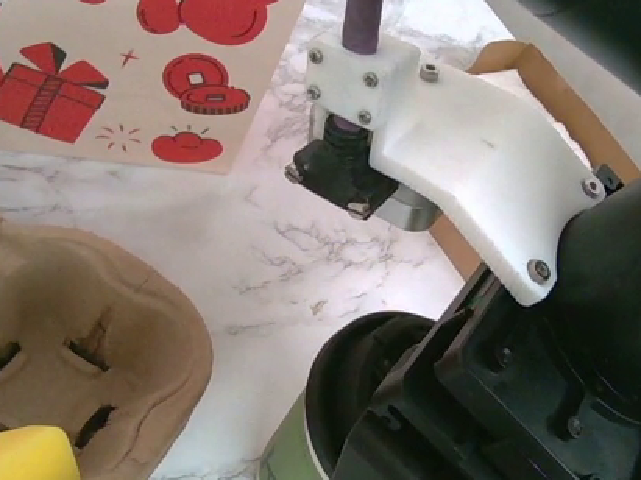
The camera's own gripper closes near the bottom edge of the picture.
the brown moulded-pulp cup tray located at (19, 324) left/right of gripper ... left
the brown moulded-pulp cup tray located at (19, 324) forward separation from fingertips along the tool axis ... 14cm
